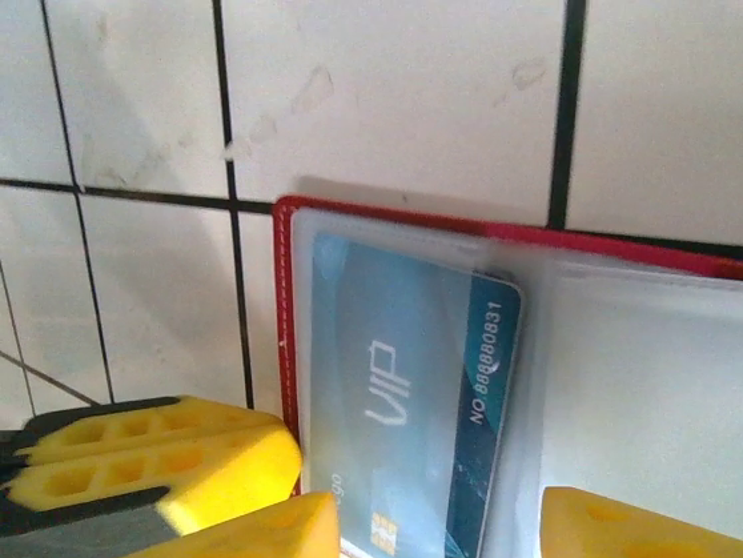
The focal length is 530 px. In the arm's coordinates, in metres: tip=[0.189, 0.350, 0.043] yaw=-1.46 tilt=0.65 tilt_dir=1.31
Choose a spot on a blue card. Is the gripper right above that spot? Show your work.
Blue card: at (413, 336)
Spot straight below the gripper: (498, 466)
Error right in the image ≈ -0.020 m
Error up in the image ≈ 0.025 m
Image right, in the arm's axes = (cos(yaw), sin(yaw)) = (cos(-1.46), sin(-1.46)) = (0.111, -0.994)
Image up, in the arm's axes = (-sin(yaw), cos(yaw)) = (0.994, 0.111)
Move = error right × image right + error up × image up = -0.020 × (0.111, -0.994) + 0.025 × (0.994, 0.111) = (0.023, 0.023) m
Goal = tip + move = (0.189, 0.350) + (0.023, 0.023) = (0.212, 0.373) m
Distance to move = √(0.023² + 0.023²) = 0.033 m
Lined up (within 0.02 m)? 0.033 ≥ 0.02, so no
